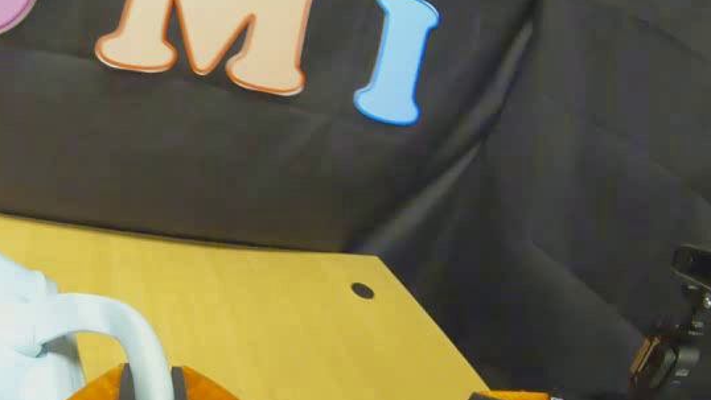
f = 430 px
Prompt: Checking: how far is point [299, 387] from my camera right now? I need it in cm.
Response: 53 centimeters

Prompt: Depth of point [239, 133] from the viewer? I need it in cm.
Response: 67 centimeters

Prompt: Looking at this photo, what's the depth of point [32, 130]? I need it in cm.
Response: 47 centimeters

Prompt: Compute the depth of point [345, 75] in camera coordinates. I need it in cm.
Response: 74 centimeters

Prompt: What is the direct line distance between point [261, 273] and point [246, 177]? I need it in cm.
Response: 20 centimeters

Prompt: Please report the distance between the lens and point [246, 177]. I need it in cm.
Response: 73 centimeters

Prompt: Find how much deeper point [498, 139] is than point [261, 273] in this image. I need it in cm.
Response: 23 centimeters

